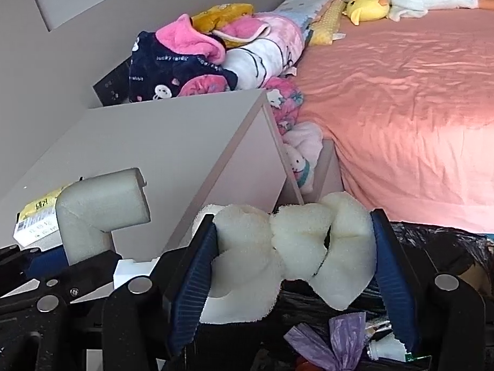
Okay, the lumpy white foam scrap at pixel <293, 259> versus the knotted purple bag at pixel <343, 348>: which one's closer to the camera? lumpy white foam scrap
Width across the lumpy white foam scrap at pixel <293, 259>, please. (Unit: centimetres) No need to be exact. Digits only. 2
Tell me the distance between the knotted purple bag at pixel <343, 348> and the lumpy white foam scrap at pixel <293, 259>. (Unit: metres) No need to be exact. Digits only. 0.41
